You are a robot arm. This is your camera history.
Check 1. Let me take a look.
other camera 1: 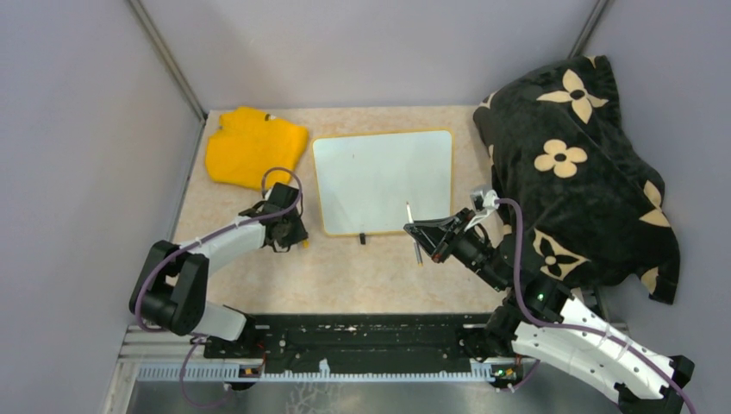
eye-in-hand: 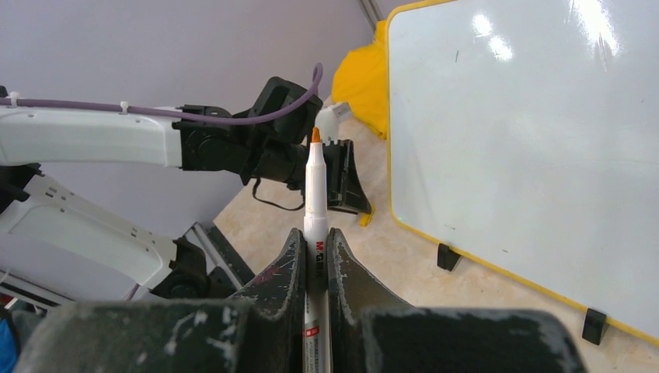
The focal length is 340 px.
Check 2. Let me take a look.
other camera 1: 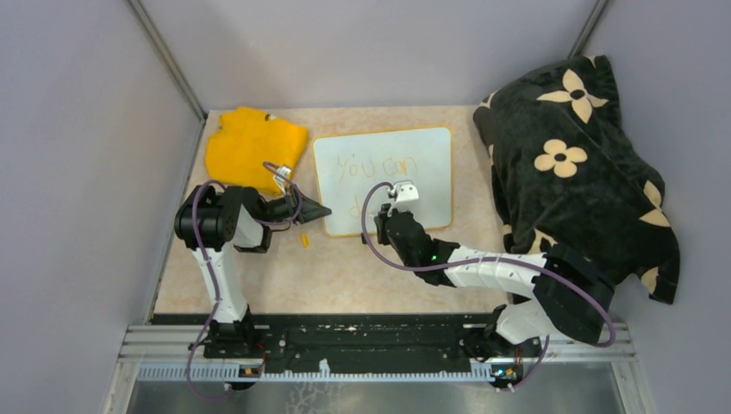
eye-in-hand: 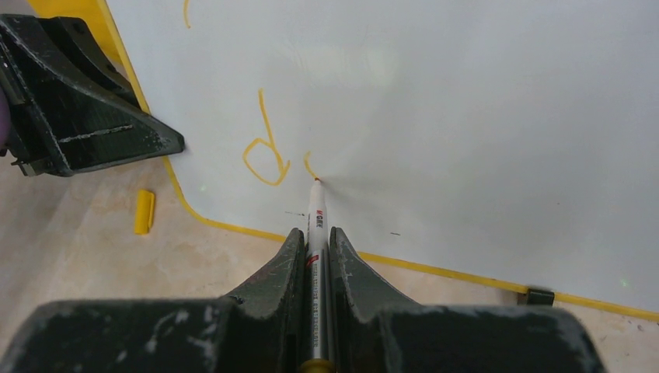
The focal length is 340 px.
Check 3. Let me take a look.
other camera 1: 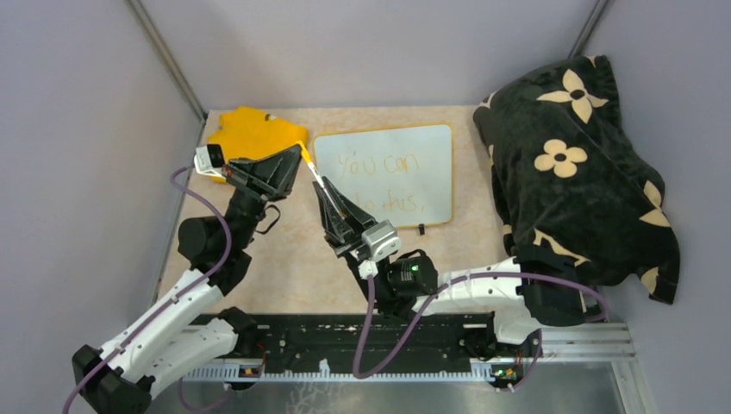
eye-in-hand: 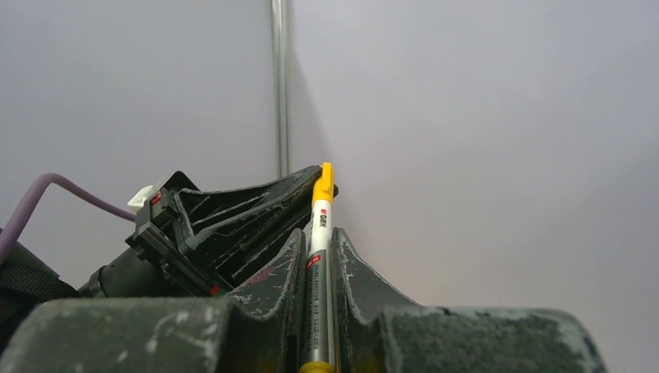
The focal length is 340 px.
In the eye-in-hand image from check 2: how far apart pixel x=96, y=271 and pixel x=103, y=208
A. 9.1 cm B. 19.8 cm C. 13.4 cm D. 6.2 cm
D
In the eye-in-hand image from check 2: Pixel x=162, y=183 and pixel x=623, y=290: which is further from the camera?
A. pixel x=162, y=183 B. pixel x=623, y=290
A
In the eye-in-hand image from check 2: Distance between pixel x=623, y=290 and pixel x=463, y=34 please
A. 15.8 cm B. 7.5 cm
A
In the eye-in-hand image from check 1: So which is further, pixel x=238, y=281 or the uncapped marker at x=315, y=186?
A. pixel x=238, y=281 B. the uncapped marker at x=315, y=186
A
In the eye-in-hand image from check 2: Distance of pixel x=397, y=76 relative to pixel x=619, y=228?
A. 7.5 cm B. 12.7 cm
B
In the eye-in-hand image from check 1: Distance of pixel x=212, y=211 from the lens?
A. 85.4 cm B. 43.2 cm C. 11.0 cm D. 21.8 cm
A
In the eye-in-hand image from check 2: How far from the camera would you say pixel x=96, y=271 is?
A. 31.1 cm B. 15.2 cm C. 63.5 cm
A
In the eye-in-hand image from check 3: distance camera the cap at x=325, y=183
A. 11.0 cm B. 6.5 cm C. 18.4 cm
C
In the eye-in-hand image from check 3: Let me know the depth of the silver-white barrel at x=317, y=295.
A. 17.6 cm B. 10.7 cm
B
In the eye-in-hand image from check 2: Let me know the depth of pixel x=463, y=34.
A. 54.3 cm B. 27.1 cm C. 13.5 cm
C
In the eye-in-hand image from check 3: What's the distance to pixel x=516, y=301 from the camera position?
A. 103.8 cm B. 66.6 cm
B
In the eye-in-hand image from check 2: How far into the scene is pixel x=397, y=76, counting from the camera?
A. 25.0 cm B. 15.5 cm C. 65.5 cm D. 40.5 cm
B
